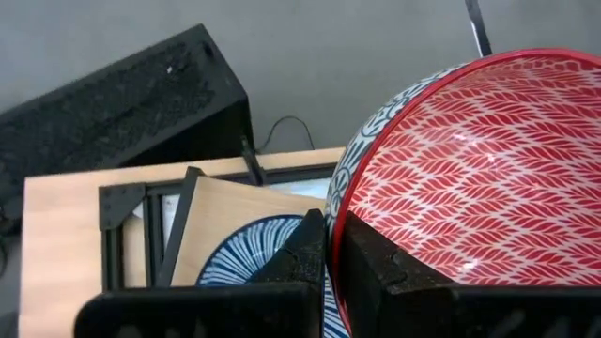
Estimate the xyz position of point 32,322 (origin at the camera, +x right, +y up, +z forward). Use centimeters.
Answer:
(-35.8, -19.8, 39.8)

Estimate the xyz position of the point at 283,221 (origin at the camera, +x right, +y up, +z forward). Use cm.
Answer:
(-1.6, -4.0, 24.9)

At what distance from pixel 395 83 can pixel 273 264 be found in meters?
1.558

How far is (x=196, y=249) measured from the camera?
0.975 ft

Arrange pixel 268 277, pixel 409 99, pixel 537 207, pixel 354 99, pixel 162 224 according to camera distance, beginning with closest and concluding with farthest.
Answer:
pixel 268 277 < pixel 409 99 < pixel 537 207 < pixel 162 224 < pixel 354 99

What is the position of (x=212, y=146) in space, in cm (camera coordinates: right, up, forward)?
(-25.9, 7.3, 87.0)

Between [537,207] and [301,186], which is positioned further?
[301,186]

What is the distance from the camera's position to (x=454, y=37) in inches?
62.38

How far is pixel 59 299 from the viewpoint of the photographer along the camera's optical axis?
1.334 ft

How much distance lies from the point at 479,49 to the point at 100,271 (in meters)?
1.856

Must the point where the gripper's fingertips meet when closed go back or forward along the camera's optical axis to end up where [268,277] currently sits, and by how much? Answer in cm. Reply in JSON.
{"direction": "back", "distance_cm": 4.9}

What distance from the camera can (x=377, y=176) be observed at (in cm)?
12.5

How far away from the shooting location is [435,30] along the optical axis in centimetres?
157.8

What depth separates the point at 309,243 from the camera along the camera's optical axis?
77 mm

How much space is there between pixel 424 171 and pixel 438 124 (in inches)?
0.81

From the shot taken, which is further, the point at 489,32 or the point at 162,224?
the point at 489,32

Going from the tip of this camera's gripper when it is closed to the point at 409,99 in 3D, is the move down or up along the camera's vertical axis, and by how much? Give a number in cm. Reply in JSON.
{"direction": "up", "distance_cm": 4.3}

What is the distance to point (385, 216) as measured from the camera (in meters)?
0.129

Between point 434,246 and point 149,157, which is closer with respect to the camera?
point 434,246

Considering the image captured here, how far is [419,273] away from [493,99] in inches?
3.71

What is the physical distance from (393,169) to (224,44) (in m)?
1.458

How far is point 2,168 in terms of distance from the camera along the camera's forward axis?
0.678m

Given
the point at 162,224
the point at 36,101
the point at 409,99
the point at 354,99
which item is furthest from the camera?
the point at 354,99

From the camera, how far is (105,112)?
0.731m

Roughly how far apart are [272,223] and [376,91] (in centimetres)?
134.1

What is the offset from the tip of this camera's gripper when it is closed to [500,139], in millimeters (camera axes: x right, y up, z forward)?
(76, 33, 22)

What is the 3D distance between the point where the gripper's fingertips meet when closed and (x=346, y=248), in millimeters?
25
